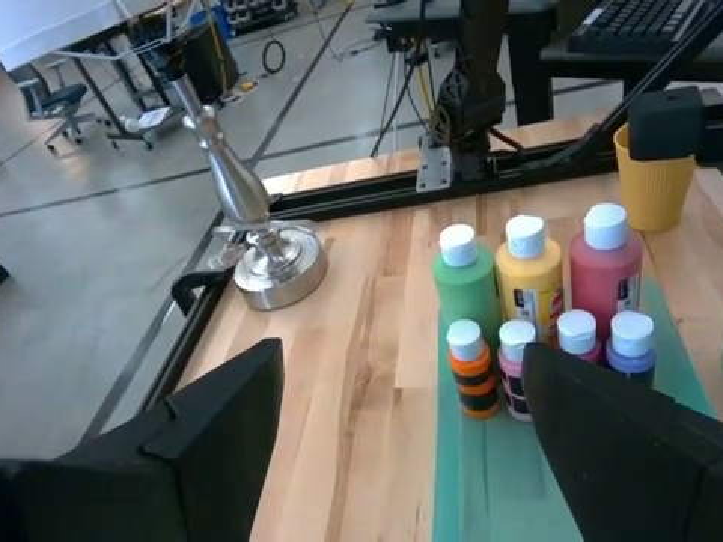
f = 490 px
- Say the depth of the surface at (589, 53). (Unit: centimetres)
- 76.1 cm
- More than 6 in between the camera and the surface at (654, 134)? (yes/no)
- yes
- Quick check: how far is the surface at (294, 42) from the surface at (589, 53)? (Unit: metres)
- 4.851 m
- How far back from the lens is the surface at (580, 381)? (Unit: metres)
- 0.084 m
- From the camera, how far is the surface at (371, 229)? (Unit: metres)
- 0.710 m
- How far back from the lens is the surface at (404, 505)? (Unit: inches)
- 15.6 in
